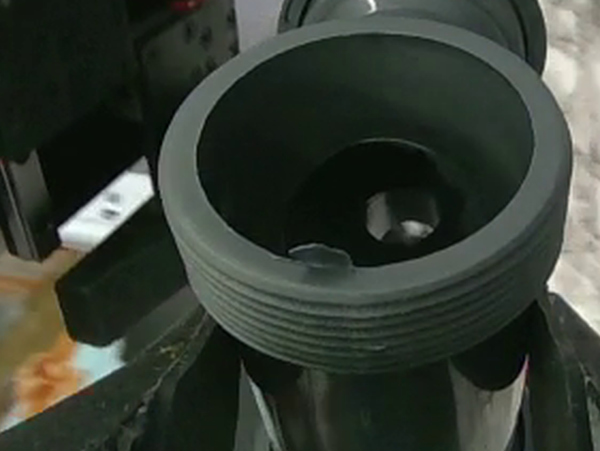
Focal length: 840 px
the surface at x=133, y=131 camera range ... 24cm
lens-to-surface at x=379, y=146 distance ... 15cm
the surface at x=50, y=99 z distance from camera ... 20cm
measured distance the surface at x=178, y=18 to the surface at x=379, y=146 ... 11cm
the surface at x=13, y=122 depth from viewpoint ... 19cm
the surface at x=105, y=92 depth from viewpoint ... 21cm
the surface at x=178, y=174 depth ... 12cm
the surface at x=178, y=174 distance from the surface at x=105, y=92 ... 10cm
